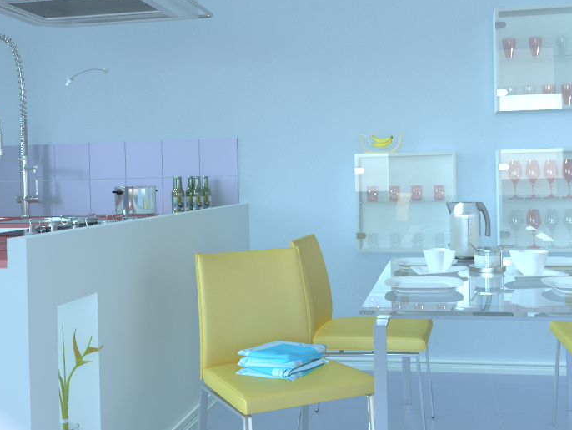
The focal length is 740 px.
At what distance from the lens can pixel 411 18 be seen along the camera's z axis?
3416 mm

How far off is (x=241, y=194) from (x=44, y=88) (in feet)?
3.89

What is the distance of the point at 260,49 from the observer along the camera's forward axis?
11.7 ft

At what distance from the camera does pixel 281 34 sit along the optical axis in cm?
355

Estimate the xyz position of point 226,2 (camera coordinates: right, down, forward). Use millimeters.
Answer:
(-293, -1046, 3600)

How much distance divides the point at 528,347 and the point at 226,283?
1757 millimetres

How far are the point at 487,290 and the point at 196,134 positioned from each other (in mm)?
1969

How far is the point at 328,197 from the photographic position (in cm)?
355

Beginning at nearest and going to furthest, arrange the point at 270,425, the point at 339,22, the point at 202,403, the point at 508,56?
the point at 202,403 < the point at 270,425 < the point at 508,56 < the point at 339,22

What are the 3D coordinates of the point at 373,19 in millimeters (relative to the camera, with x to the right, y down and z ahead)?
(416, -923, 3455)

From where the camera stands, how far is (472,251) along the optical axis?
9.10ft

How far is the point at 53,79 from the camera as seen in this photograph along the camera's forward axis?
3814 mm

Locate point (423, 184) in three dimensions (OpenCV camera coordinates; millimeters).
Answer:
(617, -138, 3292)

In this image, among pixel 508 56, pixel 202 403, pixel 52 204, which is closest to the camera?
pixel 202 403

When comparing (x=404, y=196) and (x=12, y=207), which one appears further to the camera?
(x=12, y=207)

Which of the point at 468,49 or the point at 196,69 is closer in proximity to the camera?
the point at 468,49

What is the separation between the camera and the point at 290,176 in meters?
3.58

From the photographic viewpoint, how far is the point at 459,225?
9.12 feet

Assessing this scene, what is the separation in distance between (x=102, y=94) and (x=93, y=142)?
0.25 metres

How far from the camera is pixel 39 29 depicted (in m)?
3.82

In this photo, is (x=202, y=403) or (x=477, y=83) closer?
(x=202, y=403)

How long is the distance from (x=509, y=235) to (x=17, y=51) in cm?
263

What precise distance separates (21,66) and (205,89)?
0.93 metres
